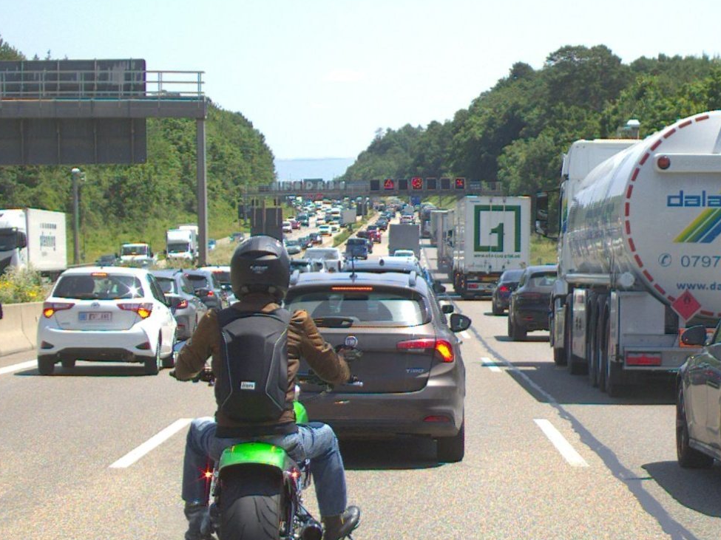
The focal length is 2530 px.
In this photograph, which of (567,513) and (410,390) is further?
(410,390)

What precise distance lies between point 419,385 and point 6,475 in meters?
3.11

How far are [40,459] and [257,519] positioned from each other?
9621 mm

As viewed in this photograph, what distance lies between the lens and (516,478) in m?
18.6

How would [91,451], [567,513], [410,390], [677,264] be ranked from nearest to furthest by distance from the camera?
[567,513] < [410,390] < [91,451] < [677,264]

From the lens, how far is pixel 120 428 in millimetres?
23528

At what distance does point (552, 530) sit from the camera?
1489 centimetres

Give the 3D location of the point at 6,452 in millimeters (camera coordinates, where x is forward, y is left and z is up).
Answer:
(20206, 2813, -1441)

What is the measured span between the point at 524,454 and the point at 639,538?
6322 millimetres

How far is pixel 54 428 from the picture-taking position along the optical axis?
77.1 feet

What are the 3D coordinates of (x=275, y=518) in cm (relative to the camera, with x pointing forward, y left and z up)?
(1041, 35, -102)

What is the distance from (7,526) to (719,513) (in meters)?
4.42

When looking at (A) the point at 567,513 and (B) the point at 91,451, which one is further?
(B) the point at 91,451

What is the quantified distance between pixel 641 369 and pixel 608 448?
26.5 feet

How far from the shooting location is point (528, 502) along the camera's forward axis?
16.6m

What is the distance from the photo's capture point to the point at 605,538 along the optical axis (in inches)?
568

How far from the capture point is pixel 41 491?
56.0ft

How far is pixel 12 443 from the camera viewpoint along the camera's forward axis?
2175 cm

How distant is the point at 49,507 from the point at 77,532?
1378 mm

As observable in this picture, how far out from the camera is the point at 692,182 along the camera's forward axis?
28762 millimetres

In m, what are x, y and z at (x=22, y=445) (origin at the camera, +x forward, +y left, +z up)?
(21.43, 2.85, -1.47)

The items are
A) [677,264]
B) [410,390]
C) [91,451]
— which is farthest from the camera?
[677,264]
